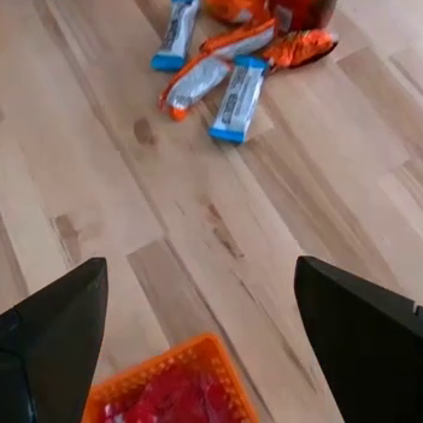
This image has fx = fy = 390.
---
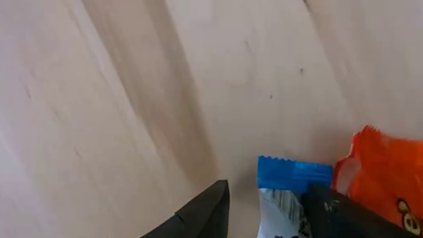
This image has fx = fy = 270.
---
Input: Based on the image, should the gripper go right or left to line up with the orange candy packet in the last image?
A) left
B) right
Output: B
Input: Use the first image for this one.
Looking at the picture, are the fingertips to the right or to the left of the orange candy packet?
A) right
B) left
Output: B
